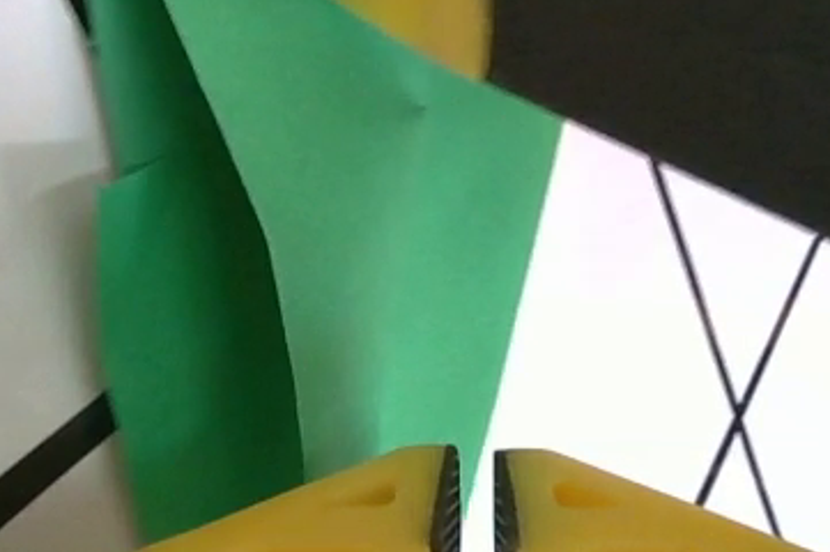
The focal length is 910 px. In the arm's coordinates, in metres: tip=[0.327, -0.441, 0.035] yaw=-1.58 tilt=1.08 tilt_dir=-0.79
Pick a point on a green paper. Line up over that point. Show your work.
Green paper: pixel (394, 173)
Going straight down, the gripper lands at: (320, 471)
Error right in the image ≈ 0.009 m
Error up in the image ≈ 0.037 m
Image right, in the arm's axes = (cos(yaw), sin(yaw)) = (cos(-1.58), sin(-1.58)) = (-0.009, -1.000)
Image up, in the arm's axes = (-sin(yaw), cos(yaw)) = (1.000, -0.009)
Move = error right * image right + error up * image up = 0.009 * (-0.009, -1.000) + 0.037 * (1.000, -0.009) = (0.037, -0.009) m
New position = tip + move = (0.327, -0.441) + (0.037, -0.009) = (0.364, -0.450) m
Length of the move = sqrt(0.037^2 + (-0.009)^2) = 0.038 m
Lined up before the move (within 0.02 m)? 0.038 >= 0.02, so no
